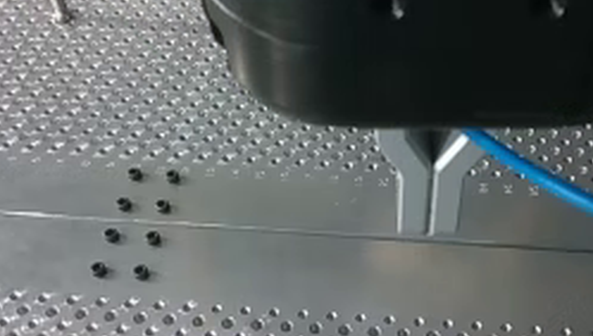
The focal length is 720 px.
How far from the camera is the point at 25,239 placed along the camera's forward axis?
21.97 inches

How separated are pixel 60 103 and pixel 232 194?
0.616 ft

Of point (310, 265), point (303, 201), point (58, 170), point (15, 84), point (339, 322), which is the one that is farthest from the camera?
point (15, 84)

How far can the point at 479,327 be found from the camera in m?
0.484

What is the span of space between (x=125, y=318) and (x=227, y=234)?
93mm

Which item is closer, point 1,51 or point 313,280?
point 313,280

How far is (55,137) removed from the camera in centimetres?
62.8

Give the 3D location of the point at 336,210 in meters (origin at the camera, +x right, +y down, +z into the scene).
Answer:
(0.031, 0.033, 0.558)

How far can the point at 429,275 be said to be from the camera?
1.682 feet

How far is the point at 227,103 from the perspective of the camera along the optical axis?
0.645m

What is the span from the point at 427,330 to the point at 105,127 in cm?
32.3

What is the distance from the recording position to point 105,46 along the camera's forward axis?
0.705m

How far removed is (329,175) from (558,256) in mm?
188

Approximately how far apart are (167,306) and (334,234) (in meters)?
0.129

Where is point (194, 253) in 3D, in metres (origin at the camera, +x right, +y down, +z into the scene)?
(-0.074, 0.063, 0.540)

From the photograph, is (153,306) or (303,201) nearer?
(153,306)

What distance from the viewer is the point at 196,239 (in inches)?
21.58

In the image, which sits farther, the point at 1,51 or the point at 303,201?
the point at 1,51

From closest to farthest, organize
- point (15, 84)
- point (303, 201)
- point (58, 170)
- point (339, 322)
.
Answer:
point (339, 322) < point (303, 201) < point (58, 170) < point (15, 84)

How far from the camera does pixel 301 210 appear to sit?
1.838ft

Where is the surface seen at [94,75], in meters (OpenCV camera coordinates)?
(-0.181, -0.083, 0.679)

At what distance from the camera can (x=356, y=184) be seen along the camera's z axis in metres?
0.574

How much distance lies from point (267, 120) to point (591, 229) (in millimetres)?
281
